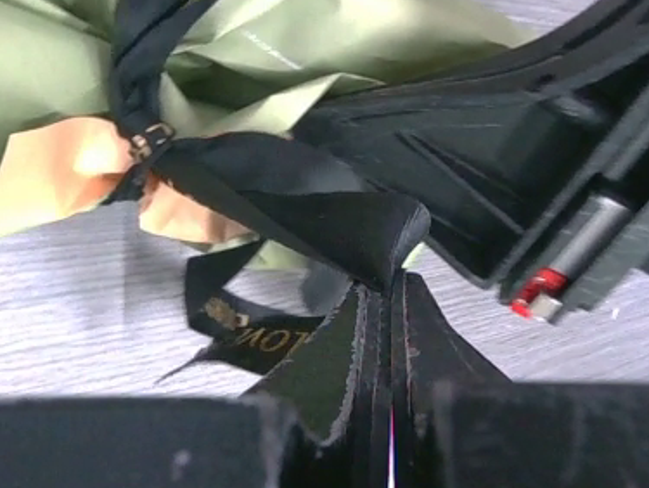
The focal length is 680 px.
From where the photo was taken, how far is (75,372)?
266 millimetres

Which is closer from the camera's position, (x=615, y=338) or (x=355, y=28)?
(x=355, y=28)

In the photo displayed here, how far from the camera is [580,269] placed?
0.614 ft

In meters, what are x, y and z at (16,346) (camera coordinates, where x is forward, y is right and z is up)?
(0.252, -0.106, -0.035)

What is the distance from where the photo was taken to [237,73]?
20.6 centimetres

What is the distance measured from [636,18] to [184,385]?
0.220 meters

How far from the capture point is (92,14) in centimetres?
18.9

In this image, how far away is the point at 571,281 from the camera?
0.190m

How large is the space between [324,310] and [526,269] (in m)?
0.128

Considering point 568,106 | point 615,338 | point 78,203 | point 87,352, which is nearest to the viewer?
point 568,106

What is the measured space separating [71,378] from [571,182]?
7.61 inches

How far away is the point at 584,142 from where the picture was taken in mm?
177

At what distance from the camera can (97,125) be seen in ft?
0.616

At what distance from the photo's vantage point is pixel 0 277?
242 millimetres

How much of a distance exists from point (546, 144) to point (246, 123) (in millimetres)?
86

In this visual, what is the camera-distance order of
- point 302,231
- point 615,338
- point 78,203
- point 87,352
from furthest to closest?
point 615,338 → point 87,352 → point 78,203 → point 302,231

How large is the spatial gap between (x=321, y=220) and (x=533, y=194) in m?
0.077

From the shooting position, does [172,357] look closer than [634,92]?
No

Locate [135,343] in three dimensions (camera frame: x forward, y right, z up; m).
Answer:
(0.275, -0.072, -0.038)

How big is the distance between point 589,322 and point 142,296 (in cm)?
30.2

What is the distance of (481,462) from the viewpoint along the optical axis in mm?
32

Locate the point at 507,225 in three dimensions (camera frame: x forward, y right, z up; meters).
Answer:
(0.198, 0.055, 0.005)
